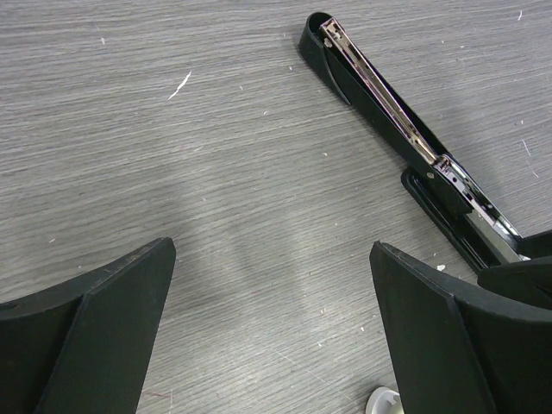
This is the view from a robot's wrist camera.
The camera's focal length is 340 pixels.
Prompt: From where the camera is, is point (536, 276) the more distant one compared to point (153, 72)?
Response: No.

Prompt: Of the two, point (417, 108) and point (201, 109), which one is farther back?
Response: Point (417, 108).

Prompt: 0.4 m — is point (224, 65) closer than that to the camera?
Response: Yes.

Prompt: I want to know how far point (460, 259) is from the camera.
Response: About 0.276 m.

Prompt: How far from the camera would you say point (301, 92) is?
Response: About 0.256 m.

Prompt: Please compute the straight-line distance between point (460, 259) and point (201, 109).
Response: About 0.235 m.

